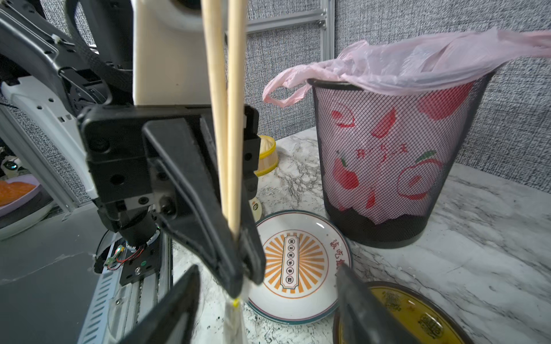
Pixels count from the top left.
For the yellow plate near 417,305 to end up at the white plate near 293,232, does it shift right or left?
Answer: Left
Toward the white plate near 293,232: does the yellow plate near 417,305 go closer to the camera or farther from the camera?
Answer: Farther
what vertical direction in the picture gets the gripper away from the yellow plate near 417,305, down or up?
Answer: Up
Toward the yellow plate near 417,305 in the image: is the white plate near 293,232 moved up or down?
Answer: Down
